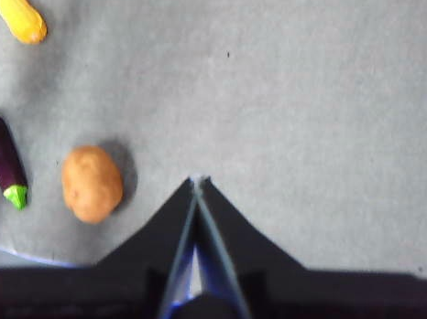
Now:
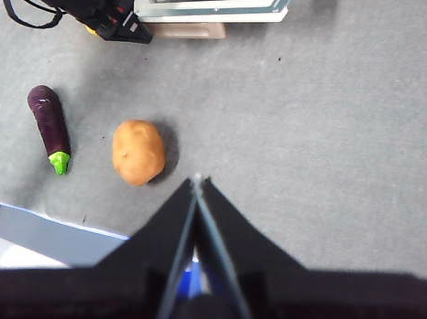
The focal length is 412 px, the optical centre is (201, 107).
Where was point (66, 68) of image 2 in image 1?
[7, 83]
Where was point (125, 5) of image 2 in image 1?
moved
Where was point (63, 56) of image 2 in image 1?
[1, 69]
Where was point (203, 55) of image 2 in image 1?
[146, 56]
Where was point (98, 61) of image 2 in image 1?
[38, 72]
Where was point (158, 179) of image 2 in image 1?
[120, 208]
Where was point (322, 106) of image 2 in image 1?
[280, 109]
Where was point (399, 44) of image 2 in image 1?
[359, 25]
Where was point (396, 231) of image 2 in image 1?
[372, 253]
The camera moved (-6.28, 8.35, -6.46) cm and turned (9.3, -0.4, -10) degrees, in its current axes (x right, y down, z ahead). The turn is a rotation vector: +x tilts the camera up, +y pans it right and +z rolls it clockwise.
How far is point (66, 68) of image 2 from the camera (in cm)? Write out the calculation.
Match in image 1: (7, 83)
Lens distortion: small
Corrected for the turn = (7, 83) rotated by (-9.3, 0.4, 10) degrees = (12, 117)
Parallax in x = 12 - 66 = -54 px
Pixels from centre = 12 - 201 = -189 px
Depth = (focal length * move right - pixels from centre * move ahead) / parallax = (412 * (-6.28) - (-189) * (-6.46)) / (-54) = (-2587.36 - 1220.94) / (-54) = -3808.3 / (-54) = 70.5 cm
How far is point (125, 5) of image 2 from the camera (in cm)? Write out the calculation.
Match in image 1: it moved, so can't triangulate
Depth ≈ 51.3 cm
